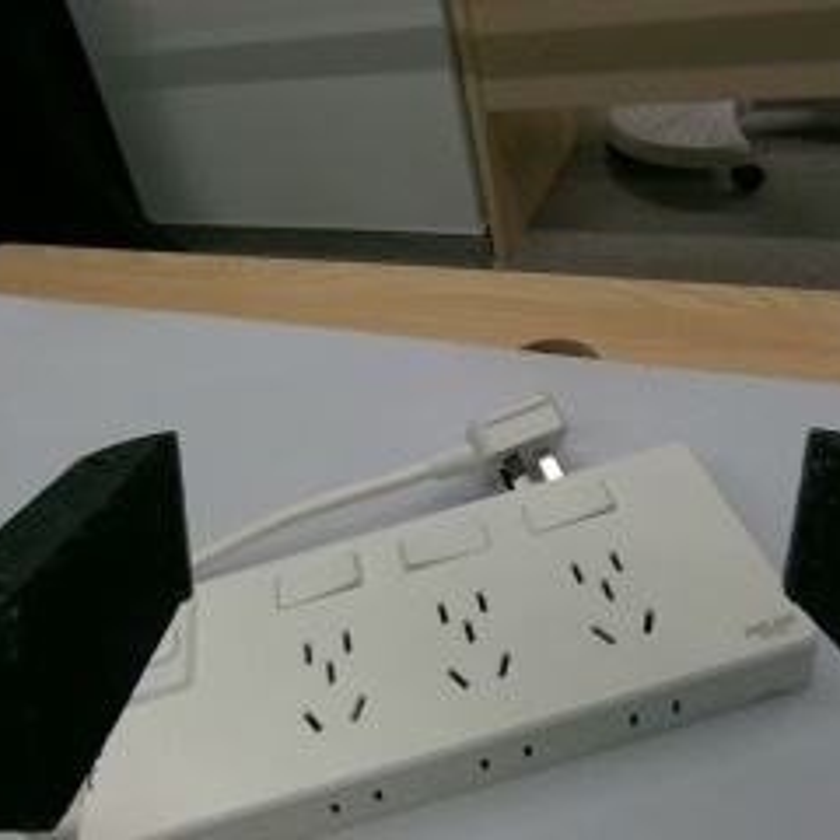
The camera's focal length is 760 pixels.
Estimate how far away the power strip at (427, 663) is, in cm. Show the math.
Physical size ≈ 8.5 cm
Opposite edges: (389, 531), (465, 790)
Apparent size = √((465 − 389)² + (790 − 531)²) = 270 px
Distance from the camera = focal length × physical size ÷ apparent size = 760 × 8.5 ÷ 270 = 23.9 cm
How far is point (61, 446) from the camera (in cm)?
39.1
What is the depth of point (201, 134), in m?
1.619
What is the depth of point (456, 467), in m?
0.290
